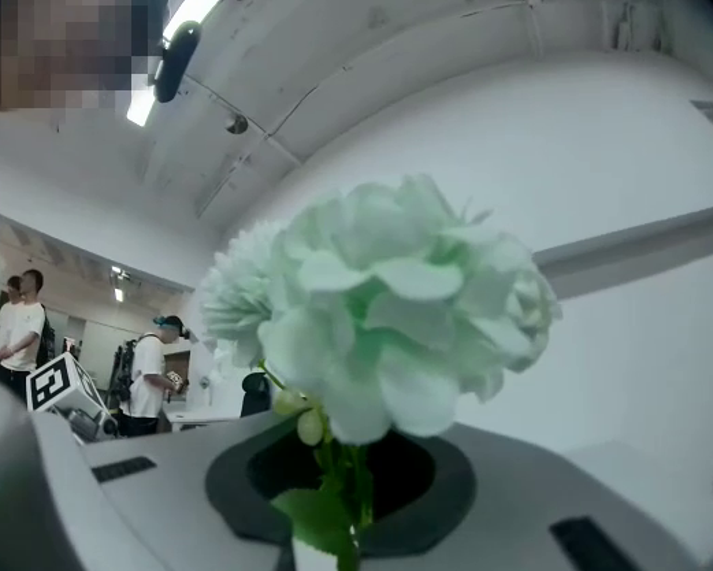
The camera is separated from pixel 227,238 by 7.9 ft.
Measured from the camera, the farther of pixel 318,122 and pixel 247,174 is pixel 247,174.
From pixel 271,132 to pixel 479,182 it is 5.5 ft.
